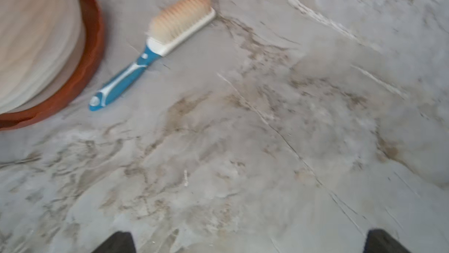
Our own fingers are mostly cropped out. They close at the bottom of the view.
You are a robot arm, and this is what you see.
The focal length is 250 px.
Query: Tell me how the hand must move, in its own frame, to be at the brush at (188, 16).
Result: left by 7.9 centimeters, then up by 3.9 centimeters, then forward by 25.2 centimeters
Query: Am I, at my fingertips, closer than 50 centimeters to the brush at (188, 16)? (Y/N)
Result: Y
